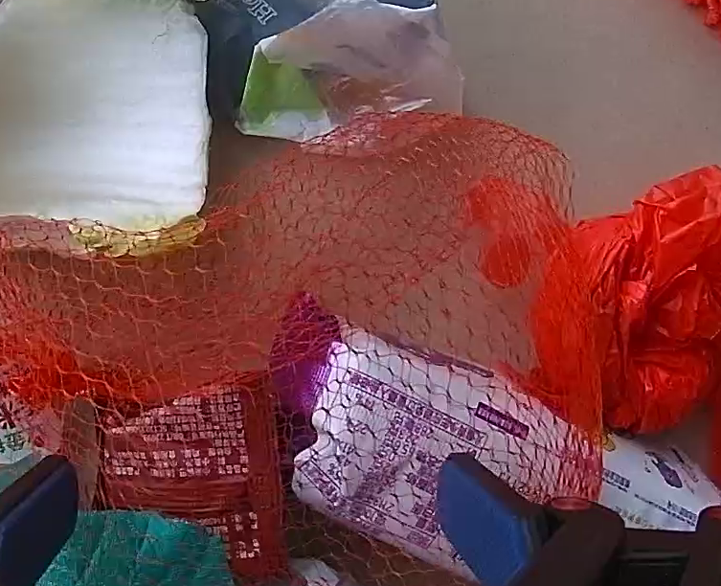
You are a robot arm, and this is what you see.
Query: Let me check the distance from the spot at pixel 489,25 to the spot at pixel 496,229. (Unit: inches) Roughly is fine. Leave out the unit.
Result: 3
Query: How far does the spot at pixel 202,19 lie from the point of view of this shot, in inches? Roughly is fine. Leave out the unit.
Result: 8
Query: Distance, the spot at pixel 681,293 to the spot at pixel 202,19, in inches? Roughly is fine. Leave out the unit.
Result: 6
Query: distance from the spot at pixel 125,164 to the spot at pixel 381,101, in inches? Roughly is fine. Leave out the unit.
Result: 3
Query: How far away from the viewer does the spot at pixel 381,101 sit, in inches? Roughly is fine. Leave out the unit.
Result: 8
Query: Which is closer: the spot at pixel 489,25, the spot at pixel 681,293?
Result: spot at pixel 681,293
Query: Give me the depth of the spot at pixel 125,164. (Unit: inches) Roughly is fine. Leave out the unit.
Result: 8
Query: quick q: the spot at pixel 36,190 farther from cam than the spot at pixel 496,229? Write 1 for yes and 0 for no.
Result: 0
